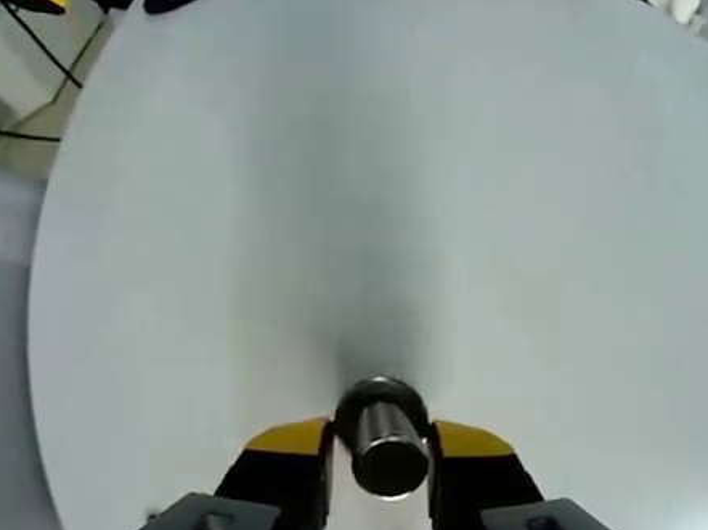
Is the large bolt near <387, 437> more in the foreground than point <406, 0>?
a. No b. Yes
b
closest to cam between point <557, 310> and point <146, 29>?
a. point <557, 310> b. point <146, 29>
a
Could you check if point <233, 383> is closer to the camera than 25 cm?
a. No b. Yes
b
Please report the distance between the lens and point <604, 522>.
a. 11.0 cm b. 3.0 cm c. 5.7 cm
a
Find the distance between point <554, 304> and the camera.
a. 14.4 cm b. 8.4 cm
a
I'd like the distance from the camera to point <179, 55>.
a. 4.5 cm b. 9.4 cm c. 2.1 cm d. 19.8 cm
d
For the log: distance between the large bolt near <387, 437> and point <604, 522>?
a. 30.0 cm b. 92.1 cm c. 52.6 cm d. 17.1 cm
d
Calculate the distance from point <557, 310> to point <146, 29>.
a. 21.1 cm b. 11.5 cm c. 38.5 cm d. 6.3 cm
c
